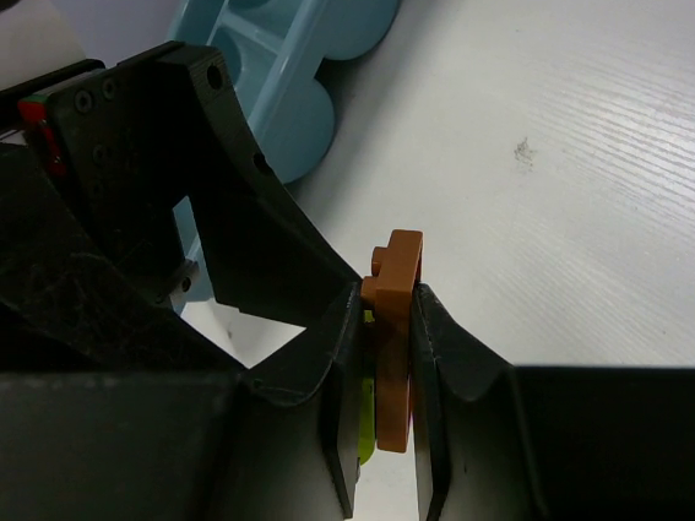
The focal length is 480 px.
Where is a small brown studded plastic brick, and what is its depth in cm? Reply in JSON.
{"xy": [396, 264], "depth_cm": 13.3}
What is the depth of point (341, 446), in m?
0.08
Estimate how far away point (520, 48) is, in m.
0.32
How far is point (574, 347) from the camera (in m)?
0.26
